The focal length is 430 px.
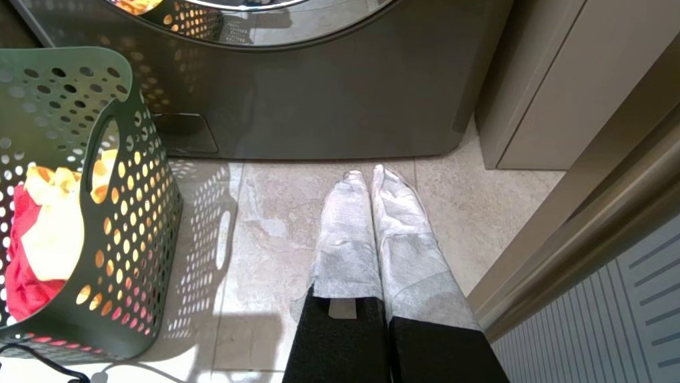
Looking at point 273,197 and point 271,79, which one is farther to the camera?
point 273,197

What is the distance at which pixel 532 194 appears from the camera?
0.809 m

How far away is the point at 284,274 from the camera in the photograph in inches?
28.96

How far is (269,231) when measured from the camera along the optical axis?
2.548 feet

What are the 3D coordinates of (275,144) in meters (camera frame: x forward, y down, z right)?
(0.787, -0.086, -0.119)

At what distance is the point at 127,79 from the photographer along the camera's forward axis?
1.960ft

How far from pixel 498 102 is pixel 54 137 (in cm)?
74.8

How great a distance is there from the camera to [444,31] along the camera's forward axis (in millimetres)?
578

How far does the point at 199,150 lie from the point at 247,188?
0.114 meters

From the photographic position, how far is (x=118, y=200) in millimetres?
525

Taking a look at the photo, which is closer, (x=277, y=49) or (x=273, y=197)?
(x=277, y=49)

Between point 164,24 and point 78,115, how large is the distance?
0.234 m

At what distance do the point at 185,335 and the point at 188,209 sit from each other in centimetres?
23.5

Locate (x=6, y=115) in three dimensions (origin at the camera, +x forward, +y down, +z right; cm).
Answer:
(63.3, -11.4, -50.1)

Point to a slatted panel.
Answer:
(671,326)

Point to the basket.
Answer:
(5, 93)

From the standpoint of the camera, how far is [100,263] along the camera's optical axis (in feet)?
1.606

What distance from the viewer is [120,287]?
0.544 meters

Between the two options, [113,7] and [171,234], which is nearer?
[113,7]
